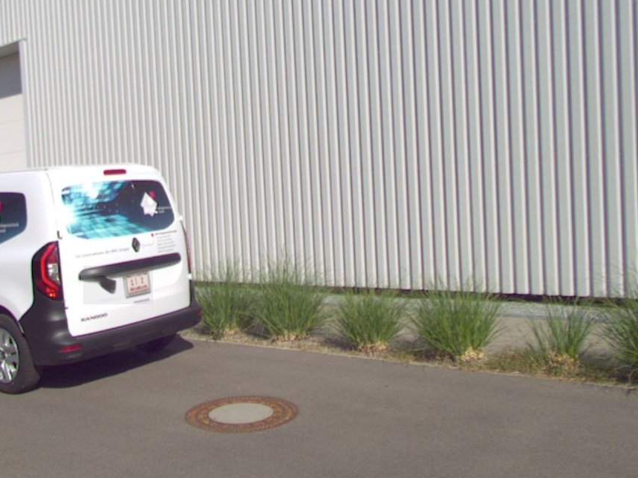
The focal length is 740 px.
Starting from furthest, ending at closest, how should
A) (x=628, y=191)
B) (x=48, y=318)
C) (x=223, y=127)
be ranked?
(x=223, y=127)
(x=628, y=191)
(x=48, y=318)

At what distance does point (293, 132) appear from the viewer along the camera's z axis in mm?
9734

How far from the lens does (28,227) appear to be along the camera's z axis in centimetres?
545

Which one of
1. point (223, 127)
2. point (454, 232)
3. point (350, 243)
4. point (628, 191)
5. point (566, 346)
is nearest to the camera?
point (566, 346)

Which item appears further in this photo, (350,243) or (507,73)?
(350,243)

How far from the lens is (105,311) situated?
5.62 meters

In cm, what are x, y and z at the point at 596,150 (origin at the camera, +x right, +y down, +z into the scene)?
(268, -86, 788)

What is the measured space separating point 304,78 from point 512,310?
4598 millimetres

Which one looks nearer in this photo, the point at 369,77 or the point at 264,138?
the point at 369,77

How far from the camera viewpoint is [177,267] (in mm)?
6357

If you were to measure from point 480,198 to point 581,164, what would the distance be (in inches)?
41.8

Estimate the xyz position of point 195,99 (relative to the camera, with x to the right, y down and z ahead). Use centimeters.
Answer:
(-179, -196, 1059)

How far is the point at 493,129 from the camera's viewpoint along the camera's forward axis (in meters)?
8.39

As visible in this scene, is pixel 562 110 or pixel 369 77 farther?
pixel 369 77

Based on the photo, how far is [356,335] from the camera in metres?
6.68

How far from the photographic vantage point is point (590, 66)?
25.8 feet

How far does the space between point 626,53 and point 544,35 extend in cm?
80

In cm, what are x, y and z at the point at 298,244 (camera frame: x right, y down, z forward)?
(-28, 7, 984)

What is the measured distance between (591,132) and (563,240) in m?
1.08

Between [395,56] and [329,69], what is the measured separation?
35.2 inches

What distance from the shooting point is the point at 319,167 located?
957 centimetres

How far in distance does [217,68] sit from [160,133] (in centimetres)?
146

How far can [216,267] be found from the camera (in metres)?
7.56
